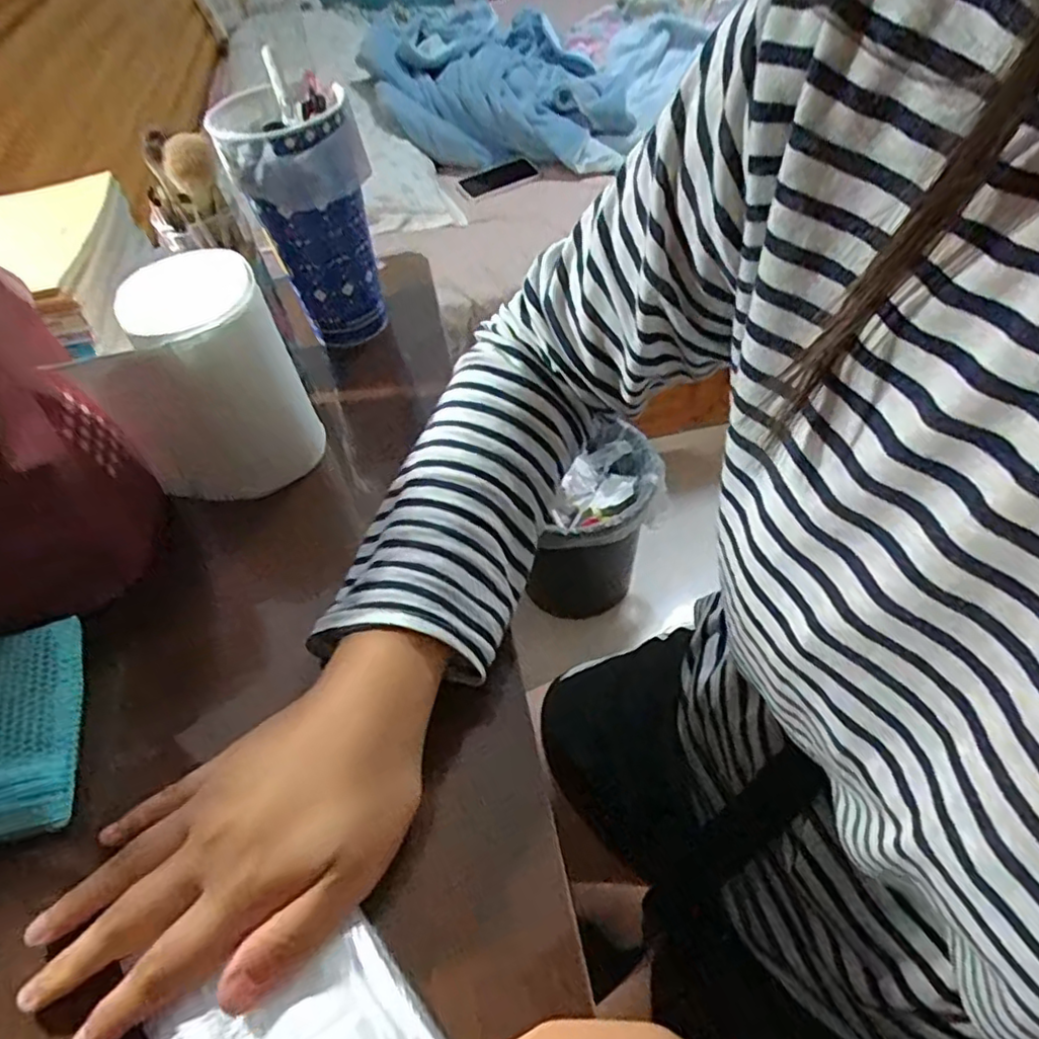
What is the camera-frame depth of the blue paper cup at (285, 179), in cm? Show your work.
Opposite edges: (241, 90), (377, 336)
Physical size across the view: about 20.2 cm
Apparent size = sqrt((377 - 241)^2 + (336 - 90)^2) = 281 px
Focal length: about 660 px
Distance from the camera = focal length * physical size / apparent size = 660 * 20.2 / 281 = 47.4 cm
